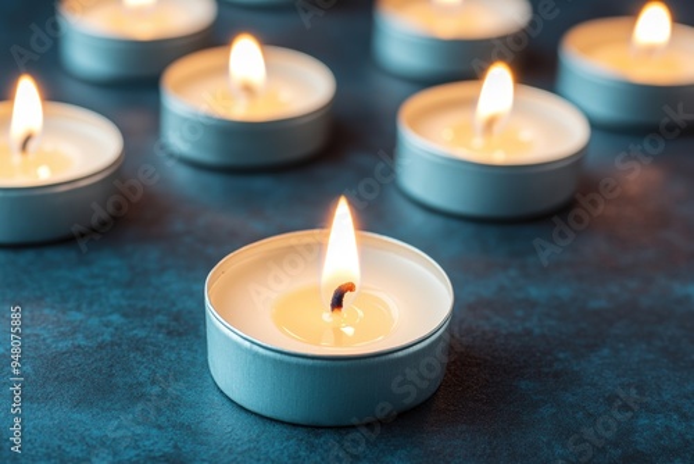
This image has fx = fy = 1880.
Q1. I'm trying to figure out how much farther back the surface at (639, 42) is than the candle flame at pixel (340, 257). Any idea?
A1. 0.101 m.

Q2. How much distance separates the camera from the candle in foreground at pixel (328, 324)?
A2. 0.291 m.

Q3. Along the viewing direction, how far away is the surface at (86, 256)?
A3. 0.322 m.

Q4. the depth at the rim of candle cup at pixel (322, 238)?
A4. 0.304 m.

Q5. What depth would a depth sensor at the camera report for the surface at (131, 282)?
A5. 0.315 m.

Q6. What distance is the surface at (219, 295) from the camera at?
A6. 0.294 m.

